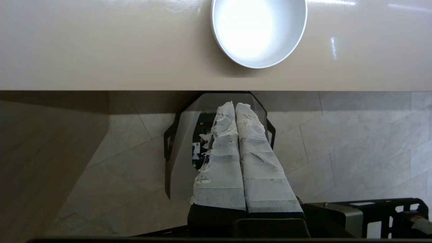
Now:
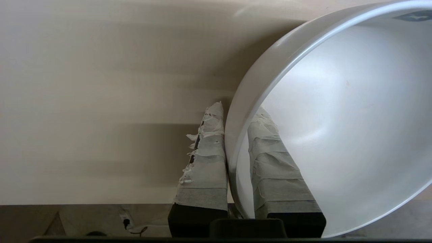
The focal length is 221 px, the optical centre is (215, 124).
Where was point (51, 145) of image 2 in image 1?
[126, 47]
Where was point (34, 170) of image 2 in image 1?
[114, 64]
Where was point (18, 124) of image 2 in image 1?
[112, 33]
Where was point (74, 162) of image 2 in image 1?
[135, 59]
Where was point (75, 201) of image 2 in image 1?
[132, 88]
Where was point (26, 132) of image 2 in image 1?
[115, 39]
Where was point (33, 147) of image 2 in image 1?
[116, 48]
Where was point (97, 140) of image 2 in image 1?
[150, 44]
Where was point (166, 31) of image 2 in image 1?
out of view
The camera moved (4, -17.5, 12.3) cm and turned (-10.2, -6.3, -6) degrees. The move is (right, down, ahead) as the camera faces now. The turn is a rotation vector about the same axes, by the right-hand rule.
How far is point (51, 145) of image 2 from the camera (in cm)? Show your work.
Same point in image 1: (126, 47)
Lens distortion: small
With the camera's turn undone = (126, 47) rotated by (10.2, 6.3, 6) degrees = (158, -5)
Shift in y = -5 - 145 = -150 px
Pixels from centre = -5 - 124 = -129 px
Depth = (focal length * move down - pixels from centre * move ahead) / shift = (221 * (-17.5) - (-129) * 12.3) / (-150) = (-3867.5 - (-1586.7)) / (-150) = -2280.8 / (-150) = 15.2 cm
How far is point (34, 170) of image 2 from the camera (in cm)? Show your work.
Same point in image 1: (114, 64)
Lens distortion: small
With the camera's turn undone = (114, 64) rotated by (10.2, 6.3, 6) degrees = (145, 13)
Shift in y = 13 - 170 = -157 px
Pixels from centre = 13 - 124 = -111 px
Depth = (focal length * move down - pixels from centre * move ahead) / shift = (221 * (-17.5) - (-111) * 12.3) / (-157) = (-3867.5 - (-1365.3)) / (-157) = -2502.2 / (-157) = 15.9 cm
